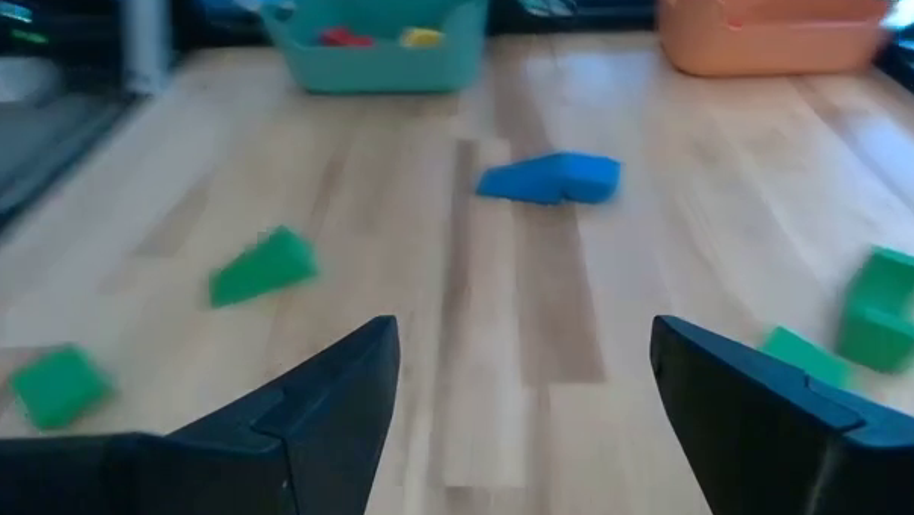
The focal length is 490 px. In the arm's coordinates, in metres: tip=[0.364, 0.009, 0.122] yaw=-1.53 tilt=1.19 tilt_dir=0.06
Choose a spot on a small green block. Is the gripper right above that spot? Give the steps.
Small green block: at (786, 346)
Spot straight below the gripper: below the picture
Error right in the picture ≈ 0.127 m
Error up in the picture ≈ 0.074 m
Picture right, in the arm's axes = (cos(yaw), sin(yaw)) = (cos(-1.53), sin(-1.53)) = (0.041, -0.999)
Picture up, in the arm's axes = (-sin(yaw), cos(yaw)) = (0.999, 0.041)
Move = error right * picture right + error up * picture up = 0.127 * (0.041, -0.999) + 0.074 * (0.999, 0.041) = (0.079, -0.124) m
Target = tip + move = (0.364, 0.009) + (0.079, -0.124) = (0.443, -0.115) m
Length of the move = sqrt(0.079^2 + (-0.124)^2) = 0.147 m
Lined up (within 0.02 m)? 0.147 >= 0.02, so no
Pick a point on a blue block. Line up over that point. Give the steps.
Blue block: at (590, 171)
Spot straight below the gripper: below the picture
Error right in the picture ≈ 0.057 m
Error up in the picture ≈ 0.218 m
Picture right, in the arm's axes = (cos(yaw), sin(yaw)) = (cos(-1.53), sin(-1.53)) = (0.041, -0.999)
Picture up, in the arm's axes = (-sin(yaw), cos(yaw)) = (0.999, 0.041)
Move = error right * picture right + error up * picture up = 0.057 * (0.041, -0.999) + 0.218 * (0.999, 0.041) = (0.220, -0.048) m
Target = tip + move = (0.364, 0.009) + (0.220, -0.048) = (0.584, -0.039) m
Length of the move = sqrt(0.220^2 + (-0.048)^2) = 0.225 m
Lined up before moving (within 0.02 m)? 0.225 >= 0.02, so no
